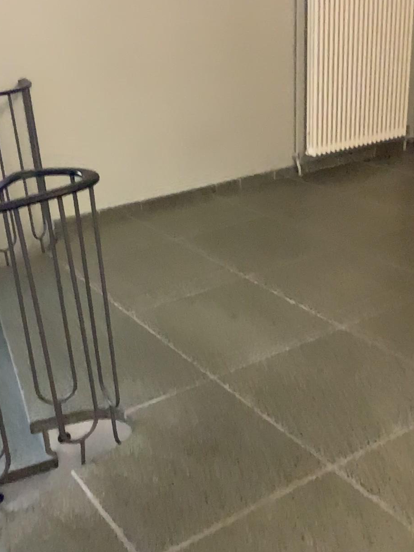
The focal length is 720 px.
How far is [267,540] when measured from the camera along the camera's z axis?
198cm

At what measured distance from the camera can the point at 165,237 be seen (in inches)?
169

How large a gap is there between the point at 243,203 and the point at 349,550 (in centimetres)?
312

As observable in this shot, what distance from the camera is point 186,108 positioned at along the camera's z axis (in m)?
4.81

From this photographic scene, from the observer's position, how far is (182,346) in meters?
3.04

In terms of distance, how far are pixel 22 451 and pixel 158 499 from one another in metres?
0.76

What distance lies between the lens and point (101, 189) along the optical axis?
4667 mm

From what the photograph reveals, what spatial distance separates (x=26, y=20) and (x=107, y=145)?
34.2 inches

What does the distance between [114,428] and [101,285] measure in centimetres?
54

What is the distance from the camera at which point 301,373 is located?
2.78m

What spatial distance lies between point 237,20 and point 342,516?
3646 millimetres

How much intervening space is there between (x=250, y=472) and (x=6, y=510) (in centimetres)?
78

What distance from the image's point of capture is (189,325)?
3.21m

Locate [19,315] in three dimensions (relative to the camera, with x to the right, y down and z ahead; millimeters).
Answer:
(-590, 126, 2276)

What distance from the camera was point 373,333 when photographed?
3046 mm

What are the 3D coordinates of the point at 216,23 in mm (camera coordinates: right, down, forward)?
(64, -1645, 4738)

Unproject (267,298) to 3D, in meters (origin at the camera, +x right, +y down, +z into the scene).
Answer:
(0.29, 0.11, 3.41)

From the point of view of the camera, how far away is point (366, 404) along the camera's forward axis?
2.57 metres
